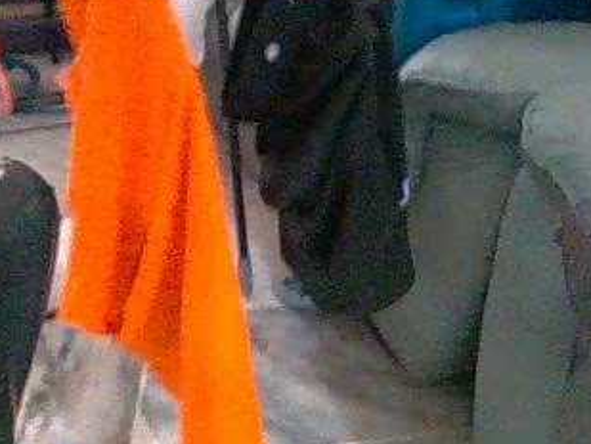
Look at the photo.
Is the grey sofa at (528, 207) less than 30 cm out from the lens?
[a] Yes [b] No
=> b
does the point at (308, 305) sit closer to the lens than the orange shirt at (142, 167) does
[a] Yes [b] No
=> b
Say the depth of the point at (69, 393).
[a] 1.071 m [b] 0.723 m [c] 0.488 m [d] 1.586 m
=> a
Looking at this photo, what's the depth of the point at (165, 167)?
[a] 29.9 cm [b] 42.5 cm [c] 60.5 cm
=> c
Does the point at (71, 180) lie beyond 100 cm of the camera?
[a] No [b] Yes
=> a
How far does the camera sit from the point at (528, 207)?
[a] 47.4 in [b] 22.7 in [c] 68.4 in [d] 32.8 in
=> d
